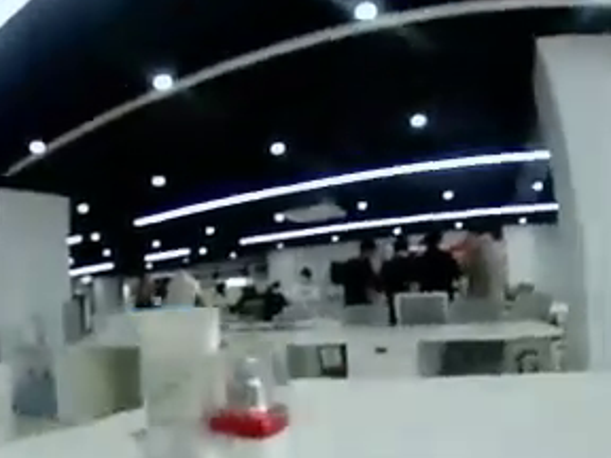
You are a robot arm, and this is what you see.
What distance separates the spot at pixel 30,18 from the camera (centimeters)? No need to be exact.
roughly 234 centimeters
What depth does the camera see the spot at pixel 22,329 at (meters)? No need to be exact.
roughly 3.97 meters
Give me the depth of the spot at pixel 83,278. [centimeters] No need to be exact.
roughly 485 centimeters
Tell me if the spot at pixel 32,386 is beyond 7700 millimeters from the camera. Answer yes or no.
no
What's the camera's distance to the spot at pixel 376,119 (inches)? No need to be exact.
roughly 165 inches
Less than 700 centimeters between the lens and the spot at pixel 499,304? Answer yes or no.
yes
